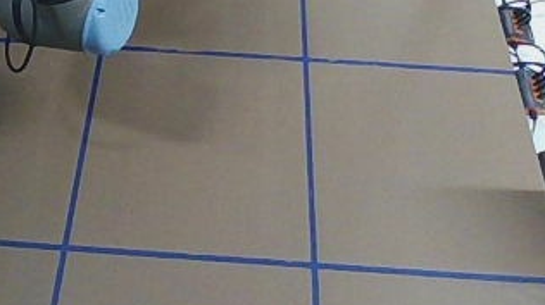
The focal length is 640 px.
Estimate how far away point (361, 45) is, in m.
1.256
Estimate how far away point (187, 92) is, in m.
1.188
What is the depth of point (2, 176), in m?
1.087
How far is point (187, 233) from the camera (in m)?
1.030
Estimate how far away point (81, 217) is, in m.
1.049
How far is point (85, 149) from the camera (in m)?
1.120
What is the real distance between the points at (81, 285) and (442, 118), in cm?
69.7
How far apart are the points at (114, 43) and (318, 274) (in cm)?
48.5
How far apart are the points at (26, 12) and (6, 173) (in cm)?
34.4
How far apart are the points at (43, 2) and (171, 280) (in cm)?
47.2
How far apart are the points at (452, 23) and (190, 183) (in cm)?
63.8
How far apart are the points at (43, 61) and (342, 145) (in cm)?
57.9
